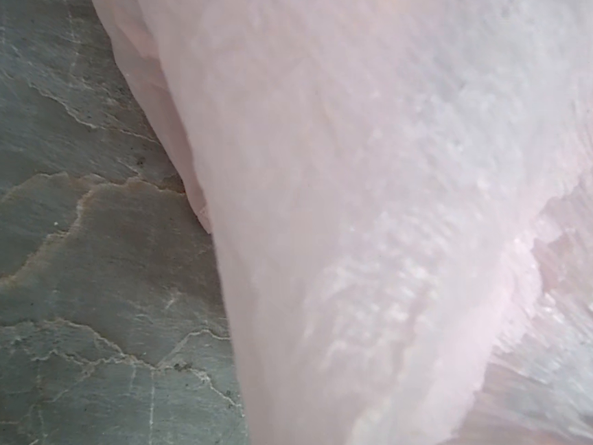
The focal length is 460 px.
| viewer distance to the surface at (154, 419) | 6.1 inches. |
| real distance the surface at (140, 152) to the surface at (154, 419) | 3.3 inches. |
| the surface at (154, 187) camera depth | 6.5 inches. |
| distance from camera to the surface at (66, 283) | 5.8 inches. |
